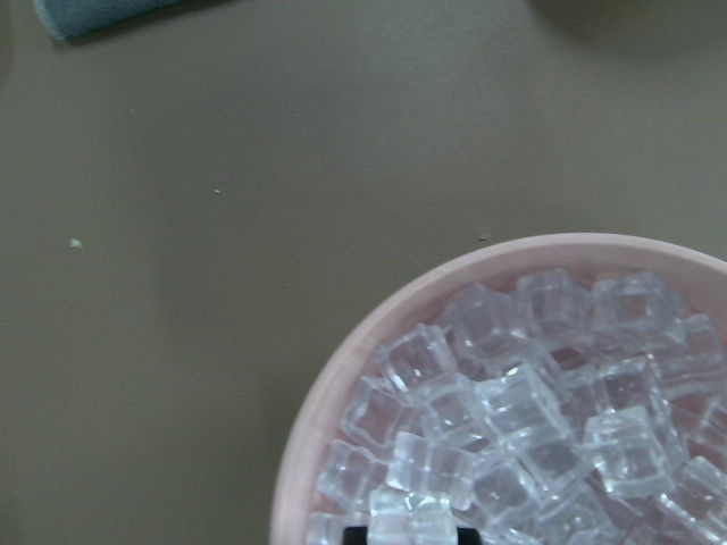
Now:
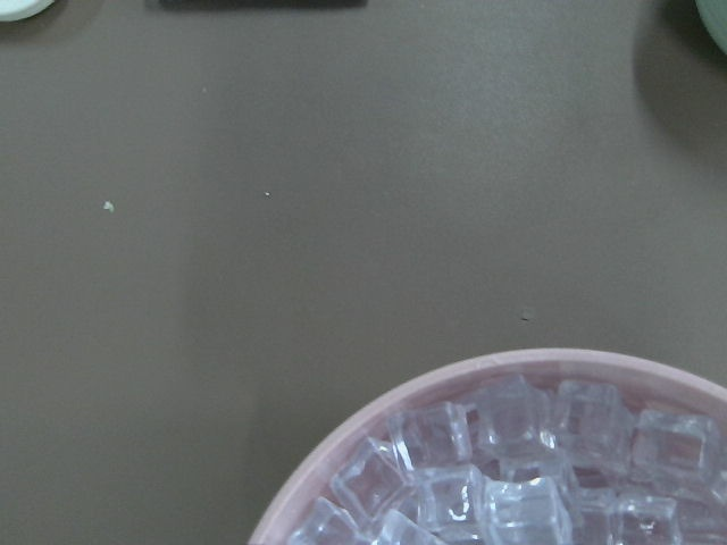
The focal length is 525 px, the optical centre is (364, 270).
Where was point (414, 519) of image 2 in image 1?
[421, 434]
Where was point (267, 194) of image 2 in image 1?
[217, 191]
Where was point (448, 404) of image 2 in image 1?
[421, 326]
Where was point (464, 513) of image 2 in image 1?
[464, 418]
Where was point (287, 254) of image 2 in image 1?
[252, 241]
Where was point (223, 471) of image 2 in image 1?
[248, 451]
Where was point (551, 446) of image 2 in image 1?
[522, 337]
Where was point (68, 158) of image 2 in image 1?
[24, 209]
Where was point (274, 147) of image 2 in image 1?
[211, 146]
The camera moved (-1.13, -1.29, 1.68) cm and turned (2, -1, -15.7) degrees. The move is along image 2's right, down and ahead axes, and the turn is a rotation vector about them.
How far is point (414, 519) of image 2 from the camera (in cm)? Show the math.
In image 1: (421, 434)
Lens distortion: small
Corrected for the turn = (421, 434) rotated by (-2, 1, 15.7) degrees = (381, 465)
Disparity in y = 465 - 519 = -54 px
Pixels from centre = 465 - 270 = 195 px
Depth = (focal length * move down - pixels from centre * move ahead) / disparity = (525 * (-1.29) - 195 * 1.68) / (-54) = (-677.25 - 327.6) / (-54) = -1004.85 / (-54) = 18.6 cm
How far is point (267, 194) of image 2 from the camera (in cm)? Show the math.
In image 1: (217, 191)
Lens distortion: small
Corrected for the turn = (217, 191) rotated by (-2, 1, 15.7) degrees = (252, 175)
Disparity in y = 175 - 194 = -19 px
Pixels from centre = 175 - 270 = -95 px
Depth = (focal length * move down - pixels from centre * move ahead) / disparity = (525 * (-1.29) - (-95) * 1.68) / (-19) = (-677.25 - (-159.6)) / (-19) = -517.65 / (-19) = 27.2 cm
